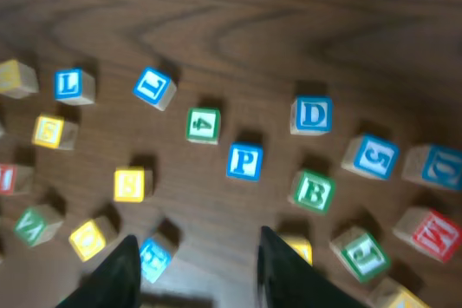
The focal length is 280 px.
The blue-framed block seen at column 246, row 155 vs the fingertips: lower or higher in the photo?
Higher.
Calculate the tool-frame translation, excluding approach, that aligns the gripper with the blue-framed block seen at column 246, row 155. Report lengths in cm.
Right by 5.0 cm, down by 4.1 cm.
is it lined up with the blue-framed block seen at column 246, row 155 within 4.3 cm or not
No.
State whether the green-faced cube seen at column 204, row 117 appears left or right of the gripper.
Right.
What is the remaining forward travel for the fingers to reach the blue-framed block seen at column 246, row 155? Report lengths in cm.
16.2 cm.
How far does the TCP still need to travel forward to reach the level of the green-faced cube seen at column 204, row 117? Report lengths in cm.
18.6 cm.
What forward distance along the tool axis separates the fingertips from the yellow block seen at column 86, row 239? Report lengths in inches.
5.7 in.
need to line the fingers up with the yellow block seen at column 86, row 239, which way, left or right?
Left.
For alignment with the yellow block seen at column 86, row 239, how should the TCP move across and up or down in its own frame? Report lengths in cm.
Left by 10.5 cm, down by 12.5 cm.
